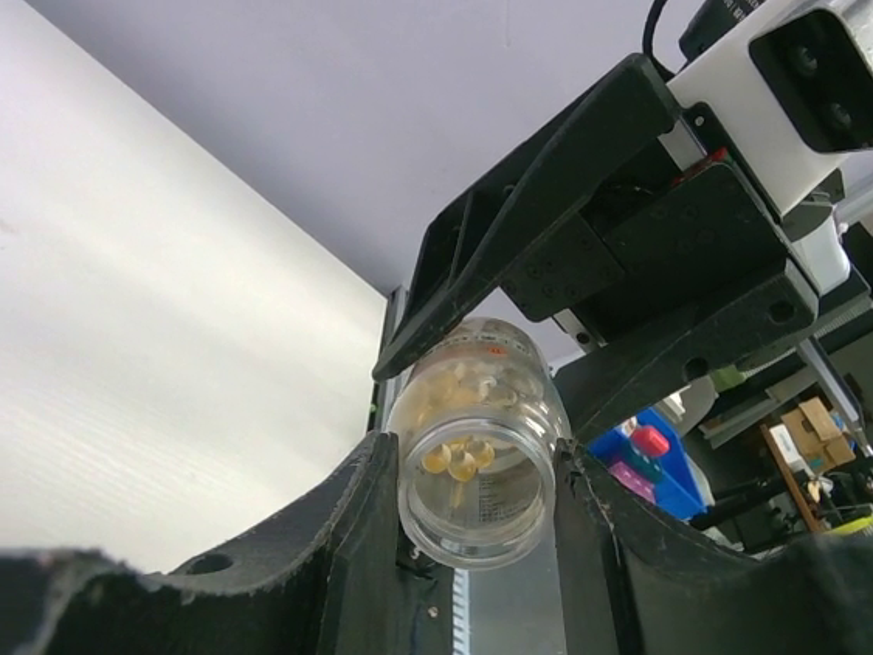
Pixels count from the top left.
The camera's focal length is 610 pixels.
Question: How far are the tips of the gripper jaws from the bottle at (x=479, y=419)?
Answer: about 1.5 cm

